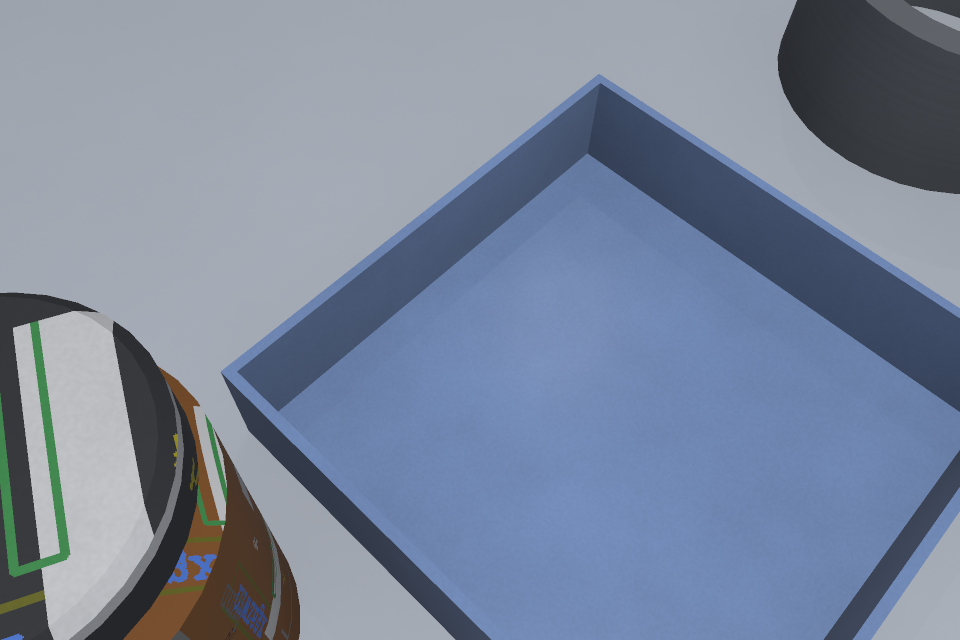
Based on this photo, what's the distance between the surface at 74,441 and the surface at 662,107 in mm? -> approx. 218 mm
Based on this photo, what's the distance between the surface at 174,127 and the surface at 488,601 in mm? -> approx. 173 mm
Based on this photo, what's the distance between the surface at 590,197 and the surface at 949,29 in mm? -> approx. 103 mm
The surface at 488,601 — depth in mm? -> approx. 199 mm
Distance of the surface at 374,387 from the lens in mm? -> approx. 226 mm
